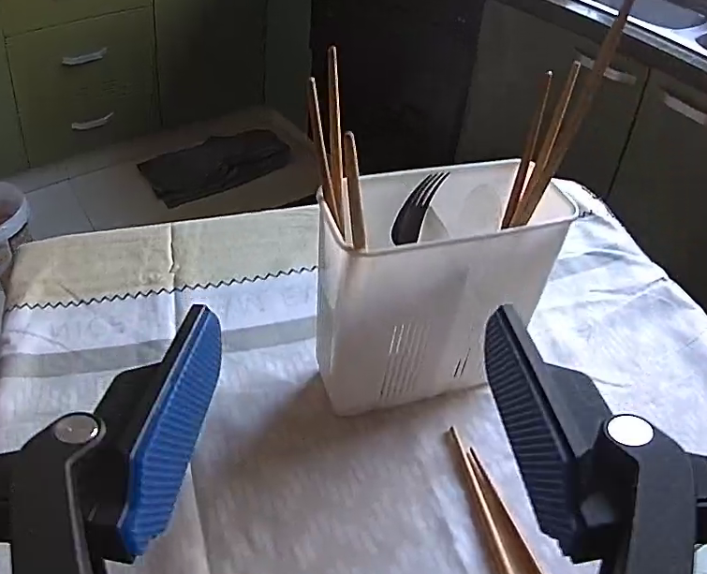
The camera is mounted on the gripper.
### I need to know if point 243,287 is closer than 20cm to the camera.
no

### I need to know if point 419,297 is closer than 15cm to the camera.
no

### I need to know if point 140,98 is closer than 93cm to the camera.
no

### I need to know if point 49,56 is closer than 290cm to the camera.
yes

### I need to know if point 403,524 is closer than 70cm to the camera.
yes

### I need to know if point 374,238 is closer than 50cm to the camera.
yes

